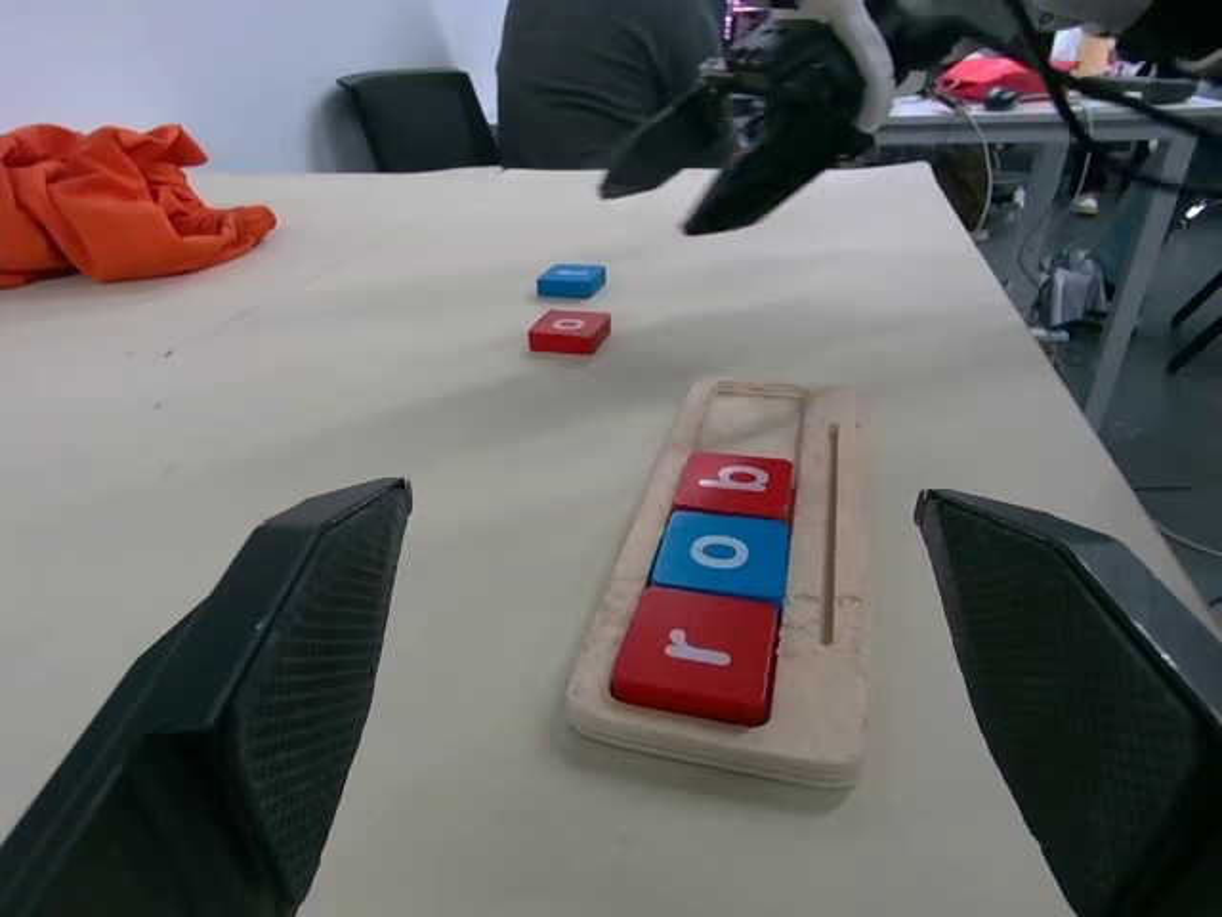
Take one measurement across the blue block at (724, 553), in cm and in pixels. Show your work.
Actual size ~ 3.1 cm
Endpoints: (664, 544), (788, 564)
Apparent size = sqrt((788 - 664)**2 + (564 - 544)**2) = 126 px
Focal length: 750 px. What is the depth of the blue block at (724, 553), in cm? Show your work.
Distance from the camera = focal length * actual size / apparent size = 750 * 3.1 / 126 = 18.5 cm
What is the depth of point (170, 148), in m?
0.51
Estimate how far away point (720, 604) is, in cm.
17.0
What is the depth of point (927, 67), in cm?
31.1
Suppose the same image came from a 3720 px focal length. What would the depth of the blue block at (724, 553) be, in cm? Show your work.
Distance from the camera = focal length * actual size / apparent size = 3720 * 3.1 / 126 = 91.5 cm
